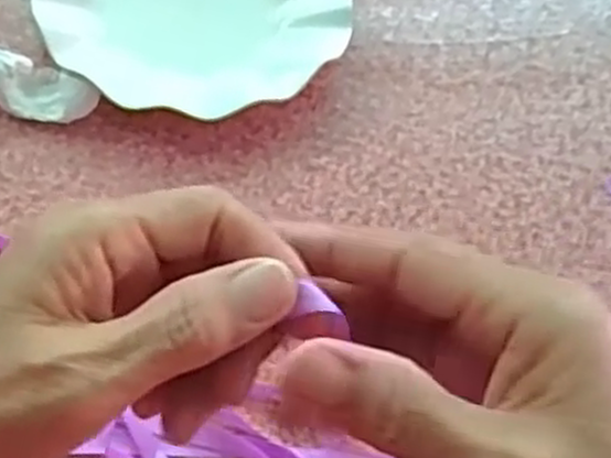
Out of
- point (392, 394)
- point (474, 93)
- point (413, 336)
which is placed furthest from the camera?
point (474, 93)

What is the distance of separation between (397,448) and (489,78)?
0.363 metres

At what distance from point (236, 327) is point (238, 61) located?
306 millimetres

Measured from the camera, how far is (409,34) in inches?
21.77

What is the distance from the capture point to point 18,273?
220 millimetres

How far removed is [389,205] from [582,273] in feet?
0.345

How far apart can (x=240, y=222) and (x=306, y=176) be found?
0.248 meters

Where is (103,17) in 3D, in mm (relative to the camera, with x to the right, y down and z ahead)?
(-121, -127, 511)

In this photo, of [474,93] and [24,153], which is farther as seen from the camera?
[474,93]

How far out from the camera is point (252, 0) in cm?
53.8

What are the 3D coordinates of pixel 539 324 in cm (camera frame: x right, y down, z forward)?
(5.7, 2.4, 23.1)

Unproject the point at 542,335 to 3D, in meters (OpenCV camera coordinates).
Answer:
(0.058, 0.027, 0.230)

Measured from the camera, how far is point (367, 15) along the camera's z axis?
55.6 centimetres

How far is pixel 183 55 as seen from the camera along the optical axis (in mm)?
507

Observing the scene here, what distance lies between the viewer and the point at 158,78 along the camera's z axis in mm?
488

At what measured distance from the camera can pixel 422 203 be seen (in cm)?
49.2

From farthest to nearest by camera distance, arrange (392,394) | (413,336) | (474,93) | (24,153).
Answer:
(474,93) → (24,153) → (413,336) → (392,394)

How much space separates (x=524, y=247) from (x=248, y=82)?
0.571ft

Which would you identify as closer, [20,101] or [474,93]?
[20,101]

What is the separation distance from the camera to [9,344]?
0.211 metres

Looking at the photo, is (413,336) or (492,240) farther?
(492,240)

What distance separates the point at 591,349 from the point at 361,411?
0.059m

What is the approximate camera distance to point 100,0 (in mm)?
517
